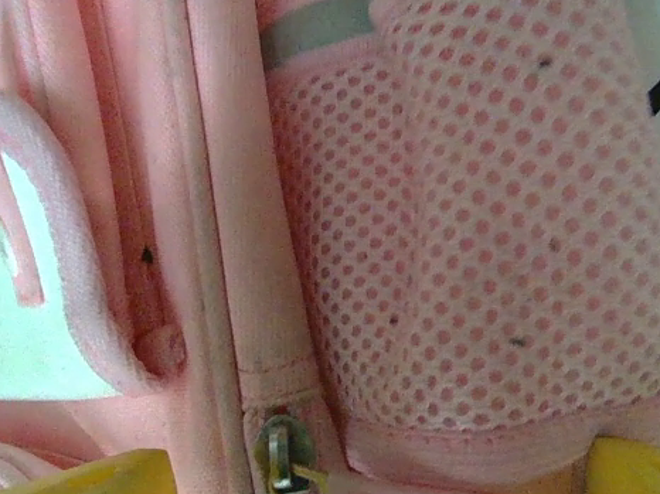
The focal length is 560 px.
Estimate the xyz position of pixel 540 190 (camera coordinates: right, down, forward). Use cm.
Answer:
(3.3, -0.9, 8.6)

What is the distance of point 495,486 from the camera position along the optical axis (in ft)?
0.28

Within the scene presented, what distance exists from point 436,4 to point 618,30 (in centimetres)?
2.9

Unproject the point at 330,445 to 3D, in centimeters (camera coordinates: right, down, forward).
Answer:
(0.0, 3.6, 9.9)

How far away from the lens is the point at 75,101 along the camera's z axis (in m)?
0.11

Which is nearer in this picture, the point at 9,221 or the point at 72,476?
the point at 72,476

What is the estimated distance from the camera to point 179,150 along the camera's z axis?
101 millimetres

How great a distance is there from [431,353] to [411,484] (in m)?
0.02

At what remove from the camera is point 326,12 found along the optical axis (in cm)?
10.1

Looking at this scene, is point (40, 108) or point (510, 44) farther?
point (40, 108)

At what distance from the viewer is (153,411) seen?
0.12 metres

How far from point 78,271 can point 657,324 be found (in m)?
0.10

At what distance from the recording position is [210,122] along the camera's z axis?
0.10m

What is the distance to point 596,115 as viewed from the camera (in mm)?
86

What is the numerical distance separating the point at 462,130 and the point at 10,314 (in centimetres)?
10.6

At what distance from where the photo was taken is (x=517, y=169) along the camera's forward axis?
0.286ft

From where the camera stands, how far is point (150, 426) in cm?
11.6

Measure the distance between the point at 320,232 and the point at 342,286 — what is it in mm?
11

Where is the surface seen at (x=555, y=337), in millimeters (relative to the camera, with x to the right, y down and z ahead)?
(36, 14, 87)

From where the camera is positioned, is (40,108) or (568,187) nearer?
(568,187)
